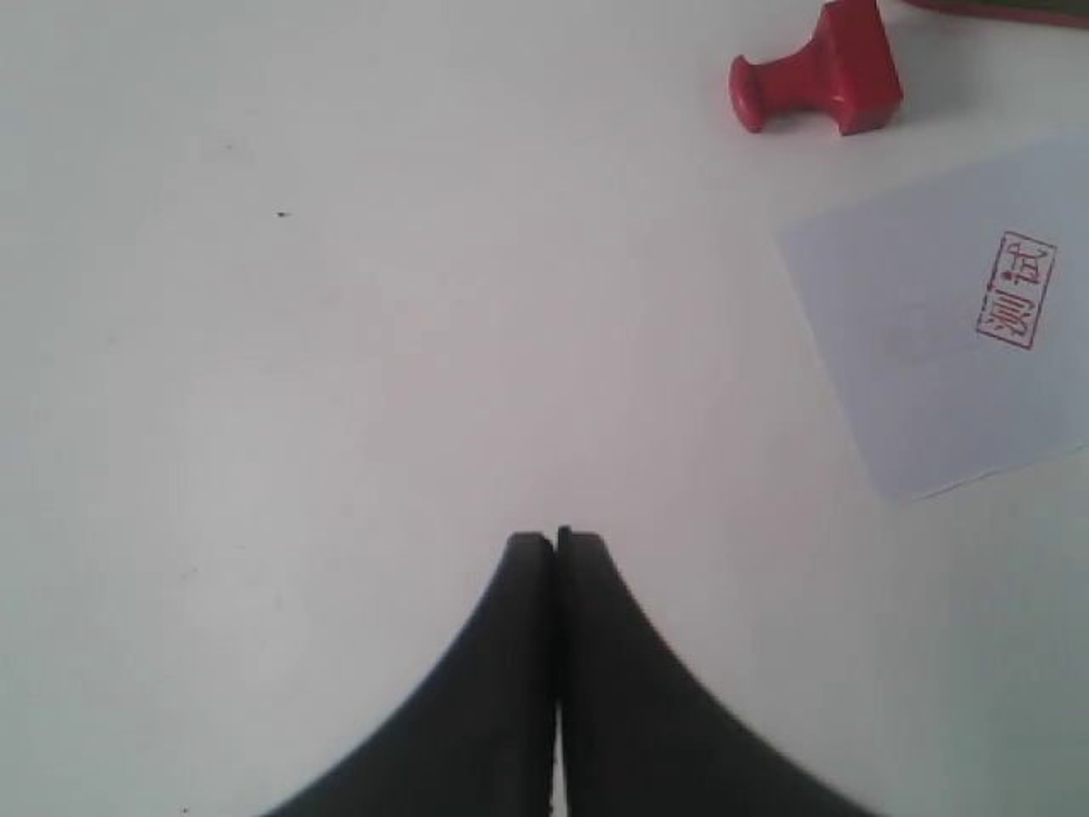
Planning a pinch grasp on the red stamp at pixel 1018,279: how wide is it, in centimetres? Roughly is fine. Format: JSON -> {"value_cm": 2}
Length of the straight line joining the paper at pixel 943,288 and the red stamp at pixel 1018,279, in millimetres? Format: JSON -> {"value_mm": 26}
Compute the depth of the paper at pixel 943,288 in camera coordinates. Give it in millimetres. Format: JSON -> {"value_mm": 293}
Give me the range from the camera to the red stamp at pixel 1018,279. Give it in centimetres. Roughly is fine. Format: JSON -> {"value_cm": 29}
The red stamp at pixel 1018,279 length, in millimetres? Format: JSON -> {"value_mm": 39}
